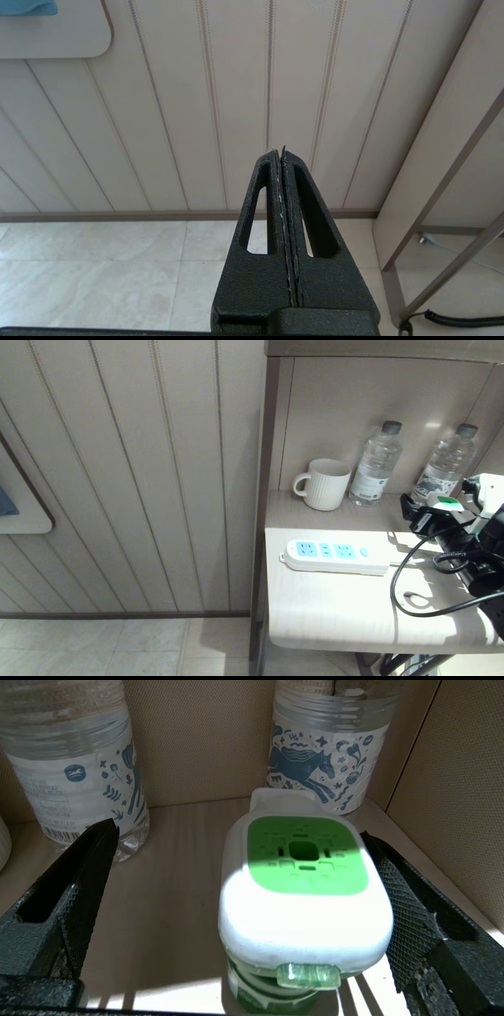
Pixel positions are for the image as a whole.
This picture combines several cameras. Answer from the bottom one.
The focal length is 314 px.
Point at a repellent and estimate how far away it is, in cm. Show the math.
Position in the image: (305, 903)
Endpoints: (220, 896), (393, 911)
Apparent span = sqrt((393 - 220)^2 + (911 - 896)^2) = 174 px
True span ≈ 4.6 cm
Depth = focal length * true span / apparent span = 314 * 4.6 / 174 = 8.3 cm
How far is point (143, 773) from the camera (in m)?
0.226
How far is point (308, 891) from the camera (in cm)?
8.4
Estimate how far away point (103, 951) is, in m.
0.164
